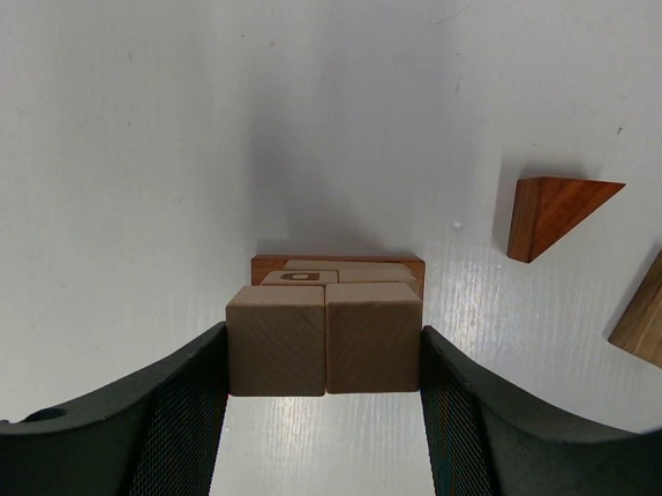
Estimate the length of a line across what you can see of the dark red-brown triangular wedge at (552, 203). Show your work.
True span ≈ 3.0 cm
Edges: (532, 178), (572, 228)
Span in pixels = sqrt((572 - 532)^2 + (228 - 178)^2) = 64 px
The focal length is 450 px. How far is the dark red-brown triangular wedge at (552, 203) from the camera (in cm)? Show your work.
Depth = focal length * true span / span in pixels = 450 * 3.0 / 64 = 21.1 cm
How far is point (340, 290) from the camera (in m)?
0.154
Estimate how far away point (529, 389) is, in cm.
26.2
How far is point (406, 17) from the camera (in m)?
0.224
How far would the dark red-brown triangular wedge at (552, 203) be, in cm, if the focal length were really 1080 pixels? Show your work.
Depth = focal length * true span / span in pixels = 1080 * 3.0 / 64 = 50.6 cm
